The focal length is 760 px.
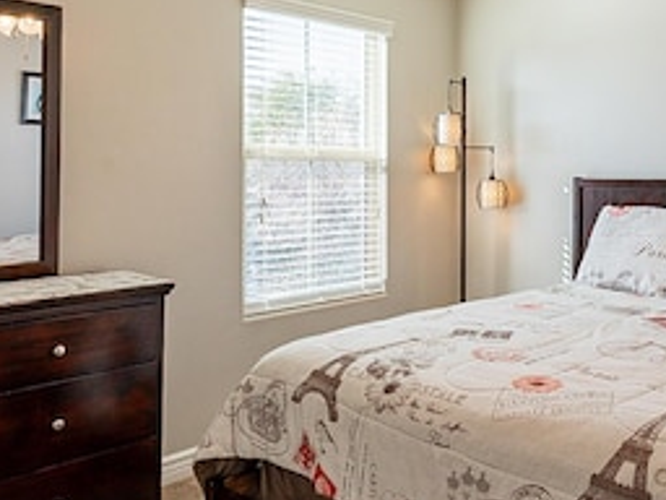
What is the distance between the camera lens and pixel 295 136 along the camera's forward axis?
402 centimetres

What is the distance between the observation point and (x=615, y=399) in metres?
1.85

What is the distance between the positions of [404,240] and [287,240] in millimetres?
833

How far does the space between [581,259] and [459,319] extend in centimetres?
149

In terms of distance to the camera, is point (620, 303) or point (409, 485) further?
point (620, 303)

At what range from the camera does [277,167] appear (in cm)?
399

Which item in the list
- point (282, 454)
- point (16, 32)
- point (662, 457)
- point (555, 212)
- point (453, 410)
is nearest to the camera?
point (662, 457)

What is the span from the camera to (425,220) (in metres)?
4.68

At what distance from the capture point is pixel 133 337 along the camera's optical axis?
2.98 meters

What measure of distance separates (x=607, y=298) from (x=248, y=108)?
6.39 feet

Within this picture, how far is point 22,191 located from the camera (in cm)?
309

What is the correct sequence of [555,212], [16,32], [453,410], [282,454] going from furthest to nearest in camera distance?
[555,212]
[16,32]
[282,454]
[453,410]

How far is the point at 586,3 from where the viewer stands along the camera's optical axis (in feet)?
13.1

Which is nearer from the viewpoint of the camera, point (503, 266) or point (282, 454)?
point (282, 454)

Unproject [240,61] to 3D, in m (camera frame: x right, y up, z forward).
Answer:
(-0.42, 0.92, 3.72)

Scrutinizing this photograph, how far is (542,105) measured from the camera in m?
4.30

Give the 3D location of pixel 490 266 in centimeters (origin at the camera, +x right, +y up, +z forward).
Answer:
(101, -10, 472)

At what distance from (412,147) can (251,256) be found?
1254 mm

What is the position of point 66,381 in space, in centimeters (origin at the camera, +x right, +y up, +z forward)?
(-86, -42, 282)

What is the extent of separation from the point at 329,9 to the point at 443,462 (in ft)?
9.22

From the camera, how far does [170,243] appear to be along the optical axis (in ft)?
11.8

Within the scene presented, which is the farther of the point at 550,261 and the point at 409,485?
the point at 550,261

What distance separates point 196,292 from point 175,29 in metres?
1.20
